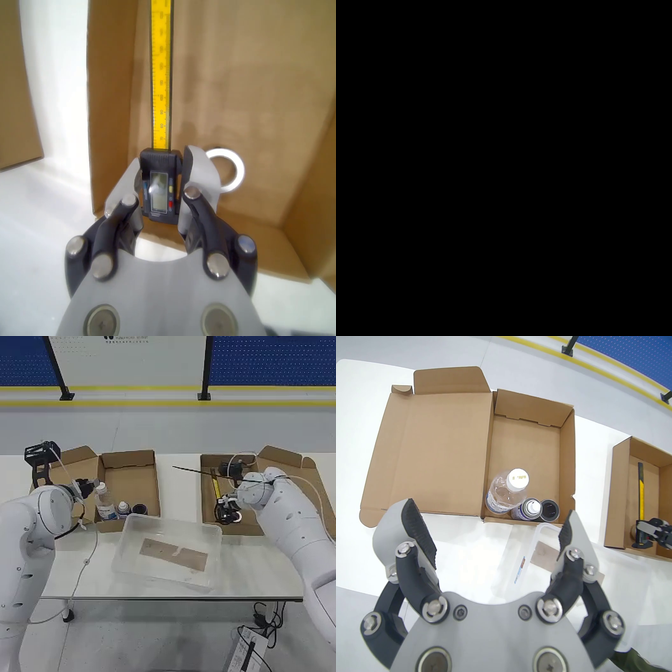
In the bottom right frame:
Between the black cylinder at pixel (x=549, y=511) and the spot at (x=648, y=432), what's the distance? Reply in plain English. I'd say 2208 mm.
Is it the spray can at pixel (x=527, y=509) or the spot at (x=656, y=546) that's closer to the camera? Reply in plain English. Closer: the spray can at pixel (x=527, y=509)
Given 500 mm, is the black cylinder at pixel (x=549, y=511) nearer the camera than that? yes
